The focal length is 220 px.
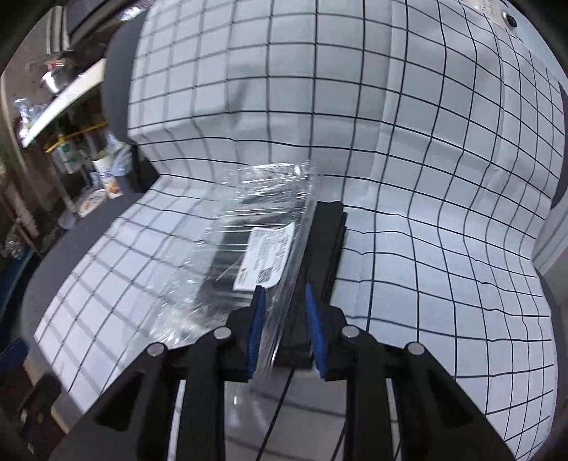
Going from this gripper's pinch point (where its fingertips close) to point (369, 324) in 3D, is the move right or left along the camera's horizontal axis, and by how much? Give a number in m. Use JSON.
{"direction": "right", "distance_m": 0.066}

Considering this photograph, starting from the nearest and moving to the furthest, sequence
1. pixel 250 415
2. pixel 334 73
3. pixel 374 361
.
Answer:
pixel 374 361 → pixel 250 415 → pixel 334 73

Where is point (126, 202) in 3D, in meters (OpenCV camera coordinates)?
(-0.267, -0.063, 0.299)

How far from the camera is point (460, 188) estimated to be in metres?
0.21

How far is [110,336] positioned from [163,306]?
0.233 ft

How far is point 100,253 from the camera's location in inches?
8.65

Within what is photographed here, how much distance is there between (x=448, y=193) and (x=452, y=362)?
206 mm

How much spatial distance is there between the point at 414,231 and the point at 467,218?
10.1 cm

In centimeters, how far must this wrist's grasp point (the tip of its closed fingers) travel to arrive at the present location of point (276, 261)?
3.8

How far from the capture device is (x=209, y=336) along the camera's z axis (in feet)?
0.24

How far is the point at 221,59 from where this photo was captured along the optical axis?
17.3 centimetres

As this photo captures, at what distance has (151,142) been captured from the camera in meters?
0.26

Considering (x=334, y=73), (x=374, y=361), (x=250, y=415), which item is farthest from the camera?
(x=334, y=73)

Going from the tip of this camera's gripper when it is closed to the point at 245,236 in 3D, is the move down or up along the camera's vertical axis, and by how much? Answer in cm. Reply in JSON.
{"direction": "up", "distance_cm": 3.9}

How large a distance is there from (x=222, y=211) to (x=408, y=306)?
0.24 m

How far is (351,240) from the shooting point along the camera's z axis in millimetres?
231

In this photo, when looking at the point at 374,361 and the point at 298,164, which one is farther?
the point at 298,164

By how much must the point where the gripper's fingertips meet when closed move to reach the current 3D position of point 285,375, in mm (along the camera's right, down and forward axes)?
(0, 58, 2)

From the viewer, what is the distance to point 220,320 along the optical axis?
0.14 metres

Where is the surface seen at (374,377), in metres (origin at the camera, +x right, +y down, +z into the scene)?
(0.028, 0.043, 0.053)

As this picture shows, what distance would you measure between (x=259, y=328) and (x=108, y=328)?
0.18 metres

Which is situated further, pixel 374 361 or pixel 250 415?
pixel 250 415

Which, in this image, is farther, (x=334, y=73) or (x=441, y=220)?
(x=441, y=220)

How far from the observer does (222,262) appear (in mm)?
179

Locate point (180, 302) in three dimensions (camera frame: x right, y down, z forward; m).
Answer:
(-0.092, 0.056, 0.174)

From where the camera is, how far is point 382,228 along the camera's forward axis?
24.1cm

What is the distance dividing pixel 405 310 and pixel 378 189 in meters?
0.16
